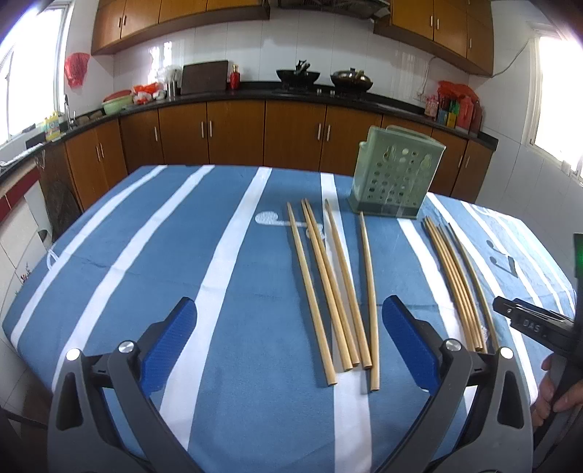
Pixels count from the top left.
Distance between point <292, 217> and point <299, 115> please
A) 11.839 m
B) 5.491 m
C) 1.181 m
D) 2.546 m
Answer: C) 1.181 m
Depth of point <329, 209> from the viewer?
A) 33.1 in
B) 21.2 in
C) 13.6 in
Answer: C) 13.6 in
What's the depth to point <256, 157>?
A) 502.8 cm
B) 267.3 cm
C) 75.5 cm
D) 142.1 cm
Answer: D) 142.1 cm
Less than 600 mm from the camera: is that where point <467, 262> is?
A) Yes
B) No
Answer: A) Yes
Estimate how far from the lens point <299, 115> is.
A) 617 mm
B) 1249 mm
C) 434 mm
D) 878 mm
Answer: B) 1249 mm
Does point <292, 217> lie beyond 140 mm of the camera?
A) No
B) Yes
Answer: B) Yes
